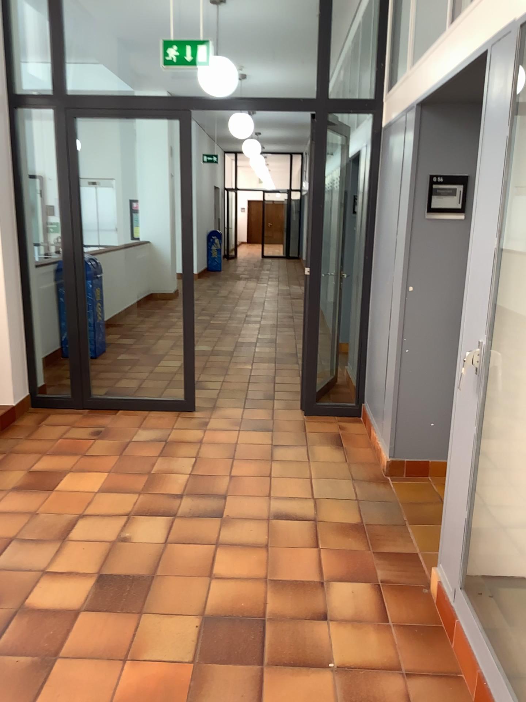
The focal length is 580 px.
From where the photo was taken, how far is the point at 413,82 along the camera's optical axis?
9.49 ft

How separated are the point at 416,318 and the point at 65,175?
9.06 ft

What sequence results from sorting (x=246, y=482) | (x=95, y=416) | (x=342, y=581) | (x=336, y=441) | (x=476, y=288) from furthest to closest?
(x=95, y=416)
(x=336, y=441)
(x=246, y=482)
(x=342, y=581)
(x=476, y=288)

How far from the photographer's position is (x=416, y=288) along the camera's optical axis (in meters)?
3.44

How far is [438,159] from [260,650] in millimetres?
2597

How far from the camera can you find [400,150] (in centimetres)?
346

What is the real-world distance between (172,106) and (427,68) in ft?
6.77

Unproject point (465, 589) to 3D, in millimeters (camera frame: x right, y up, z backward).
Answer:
(825, -996, -2357)

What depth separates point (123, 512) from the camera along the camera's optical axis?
3.09 m

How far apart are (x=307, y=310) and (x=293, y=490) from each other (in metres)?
1.65

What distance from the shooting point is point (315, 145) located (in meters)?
4.25

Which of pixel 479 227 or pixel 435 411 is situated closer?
pixel 479 227

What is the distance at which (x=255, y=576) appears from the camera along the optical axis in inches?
101

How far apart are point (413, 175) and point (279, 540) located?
85.1 inches

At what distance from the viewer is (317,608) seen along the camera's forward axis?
7.79ft

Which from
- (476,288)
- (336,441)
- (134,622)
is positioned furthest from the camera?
(336,441)

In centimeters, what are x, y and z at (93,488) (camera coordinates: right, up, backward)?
(-97, -83, -336)

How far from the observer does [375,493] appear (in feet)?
11.0

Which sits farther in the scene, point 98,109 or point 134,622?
point 98,109

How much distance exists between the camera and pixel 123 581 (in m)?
2.52

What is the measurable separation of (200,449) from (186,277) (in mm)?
1283

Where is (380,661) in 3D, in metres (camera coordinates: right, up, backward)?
(0.43, -1.16, -2.12)
